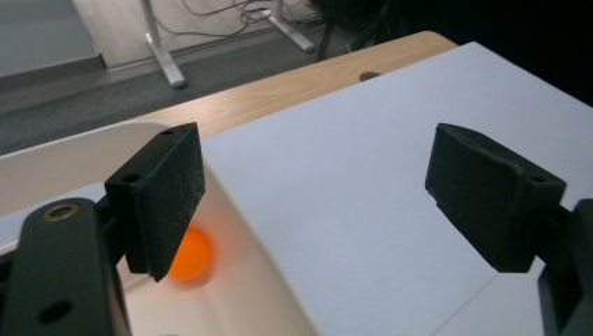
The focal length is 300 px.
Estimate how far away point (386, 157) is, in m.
0.376
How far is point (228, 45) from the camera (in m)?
1.827
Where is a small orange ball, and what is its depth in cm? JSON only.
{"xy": [188, 255], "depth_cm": 25.1}
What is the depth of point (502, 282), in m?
0.285
